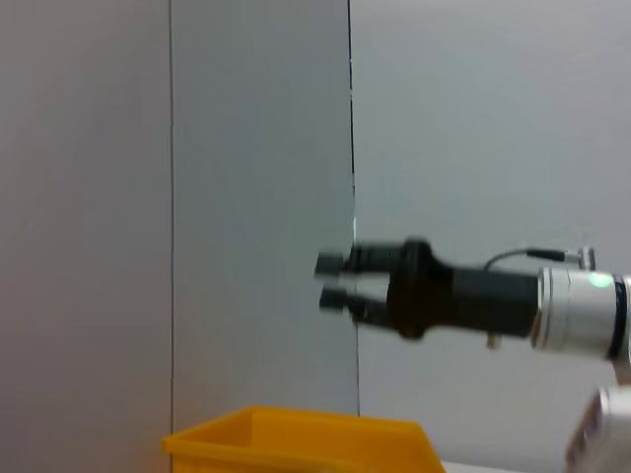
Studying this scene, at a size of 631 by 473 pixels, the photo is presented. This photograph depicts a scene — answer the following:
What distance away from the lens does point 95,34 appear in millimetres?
521

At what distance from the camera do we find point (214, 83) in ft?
2.18

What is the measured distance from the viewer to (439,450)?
0.86m

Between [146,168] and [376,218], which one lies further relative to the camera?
[376,218]

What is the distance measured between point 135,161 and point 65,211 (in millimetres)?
92

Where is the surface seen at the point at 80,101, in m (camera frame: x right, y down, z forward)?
(-0.189, -0.115, 0.502)

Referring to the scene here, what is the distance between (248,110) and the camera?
0.72 metres

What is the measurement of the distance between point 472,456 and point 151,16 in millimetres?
692

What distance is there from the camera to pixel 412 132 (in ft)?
2.99

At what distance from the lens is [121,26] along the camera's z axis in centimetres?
55.0

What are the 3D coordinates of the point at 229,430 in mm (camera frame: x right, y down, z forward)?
(-77, 185, 584)

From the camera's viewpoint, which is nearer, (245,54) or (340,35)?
(245,54)

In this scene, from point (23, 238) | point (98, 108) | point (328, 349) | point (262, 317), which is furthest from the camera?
point (328, 349)

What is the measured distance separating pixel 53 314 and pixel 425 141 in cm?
60.6

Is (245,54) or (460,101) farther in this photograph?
(460,101)

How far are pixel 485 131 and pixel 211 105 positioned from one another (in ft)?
1.35

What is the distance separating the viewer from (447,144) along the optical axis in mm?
885

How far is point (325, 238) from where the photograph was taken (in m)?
0.87

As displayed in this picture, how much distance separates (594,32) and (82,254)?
704 millimetres

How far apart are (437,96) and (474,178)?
0.456 feet

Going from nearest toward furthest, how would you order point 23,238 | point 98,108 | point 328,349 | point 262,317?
point 23,238, point 98,108, point 262,317, point 328,349

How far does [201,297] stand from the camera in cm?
62.0

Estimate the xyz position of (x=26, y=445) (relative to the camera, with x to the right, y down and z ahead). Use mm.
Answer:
(-207, 151, 443)
